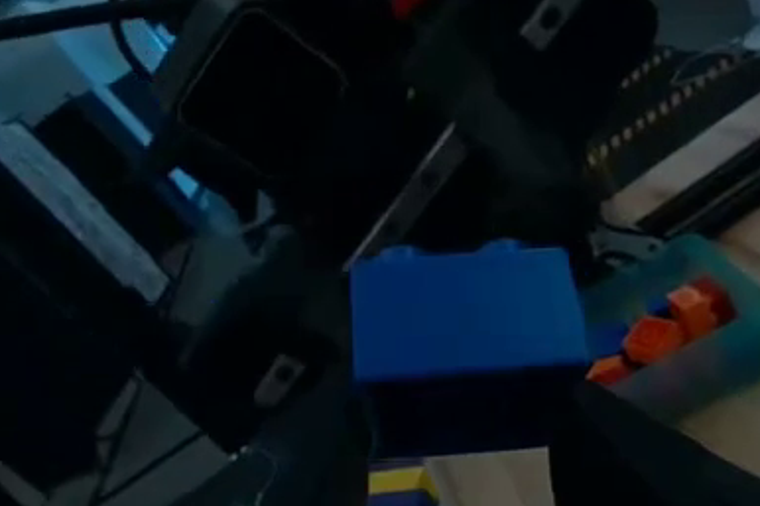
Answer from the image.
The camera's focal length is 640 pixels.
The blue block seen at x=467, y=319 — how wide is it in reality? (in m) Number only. 0.032
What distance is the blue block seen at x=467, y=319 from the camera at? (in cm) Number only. 8.9
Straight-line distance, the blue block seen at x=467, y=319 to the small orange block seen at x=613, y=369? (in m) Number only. 0.457
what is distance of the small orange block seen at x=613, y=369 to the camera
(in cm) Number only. 51.2
